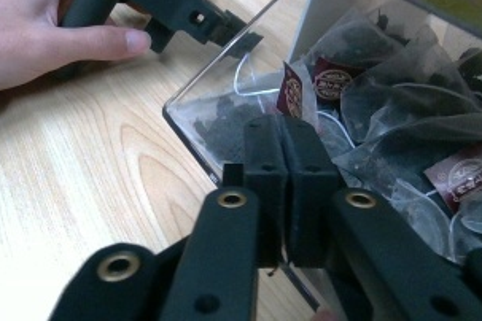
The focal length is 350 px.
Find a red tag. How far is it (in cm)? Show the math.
Position in the image: (470, 170)
Edges: (453, 155), (477, 189)
Apparent size = sqrt((477 - 453)^2 + (189 - 155)^2) = 42 px
True size: about 1.2 cm
Distance = focal length * true size / apparent size = 350 * 1.2 / 42 = 10.0 cm
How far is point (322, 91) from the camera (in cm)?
14.0
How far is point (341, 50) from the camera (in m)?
0.142
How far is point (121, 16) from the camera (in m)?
0.302
